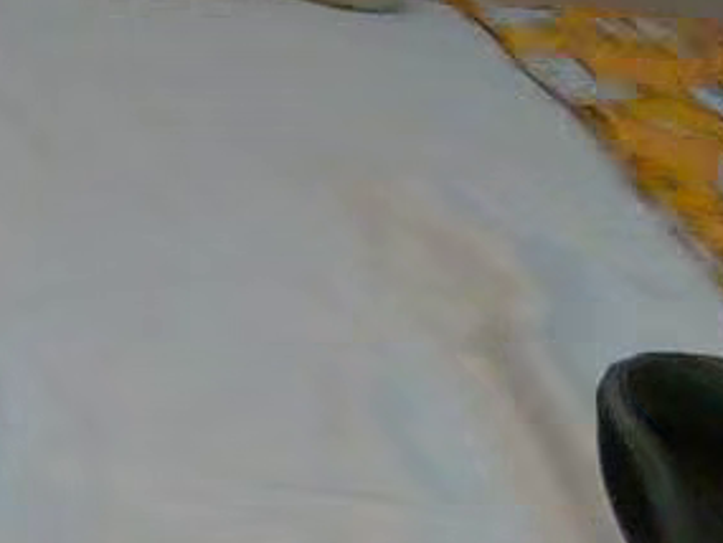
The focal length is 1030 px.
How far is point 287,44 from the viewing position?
988 mm

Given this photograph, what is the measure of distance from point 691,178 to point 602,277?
0.748 feet

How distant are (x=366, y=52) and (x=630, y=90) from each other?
10.32 inches

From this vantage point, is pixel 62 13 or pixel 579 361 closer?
pixel 579 361

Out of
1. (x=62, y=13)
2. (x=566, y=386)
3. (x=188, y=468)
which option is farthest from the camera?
(x=62, y=13)

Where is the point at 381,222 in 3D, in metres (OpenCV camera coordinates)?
(0.011, -0.030, 0.651)

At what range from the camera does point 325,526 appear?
14.84 inches

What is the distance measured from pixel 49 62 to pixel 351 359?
458 millimetres

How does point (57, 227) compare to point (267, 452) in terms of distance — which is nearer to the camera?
point (267, 452)

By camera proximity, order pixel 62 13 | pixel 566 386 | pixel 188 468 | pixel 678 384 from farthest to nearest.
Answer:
pixel 62 13 → pixel 566 386 → pixel 188 468 → pixel 678 384

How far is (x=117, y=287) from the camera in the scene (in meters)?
0.500

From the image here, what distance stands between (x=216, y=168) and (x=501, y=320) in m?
0.222

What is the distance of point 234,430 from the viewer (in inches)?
16.38

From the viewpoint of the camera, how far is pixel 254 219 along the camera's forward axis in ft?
2.014

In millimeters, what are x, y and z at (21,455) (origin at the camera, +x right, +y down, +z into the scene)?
(-126, 69, 367)

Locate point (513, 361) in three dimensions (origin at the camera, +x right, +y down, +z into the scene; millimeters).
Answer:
(73, 45, 522)

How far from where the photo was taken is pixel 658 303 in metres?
0.628

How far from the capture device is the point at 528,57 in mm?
1120

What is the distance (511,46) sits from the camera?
3.769 feet

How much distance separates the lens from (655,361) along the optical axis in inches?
4.05

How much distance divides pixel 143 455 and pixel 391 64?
0.678 m

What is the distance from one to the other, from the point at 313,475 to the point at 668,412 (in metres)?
0.319

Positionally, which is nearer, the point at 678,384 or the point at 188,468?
the point at 678,384
